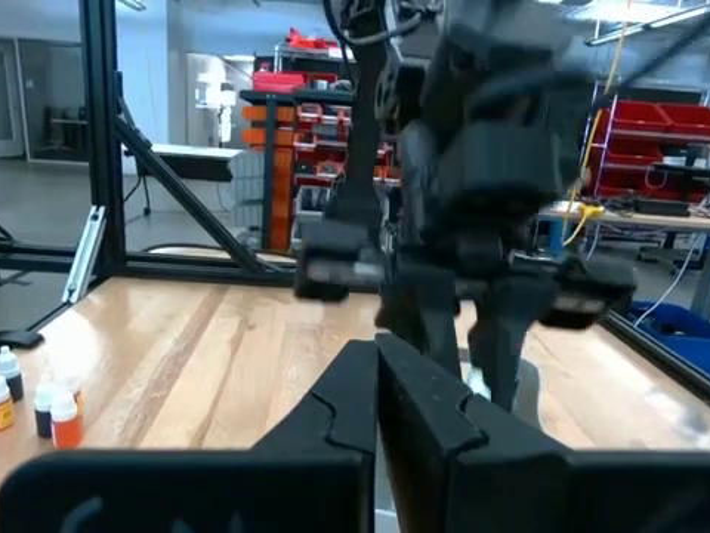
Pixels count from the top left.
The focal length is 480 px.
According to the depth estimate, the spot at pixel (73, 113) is 445.6 cm from the camera.
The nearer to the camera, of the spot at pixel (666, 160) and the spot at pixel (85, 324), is the spot at pixel (85, 324).
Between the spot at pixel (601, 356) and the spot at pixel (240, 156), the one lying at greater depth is the spot at pixel (240, 156).
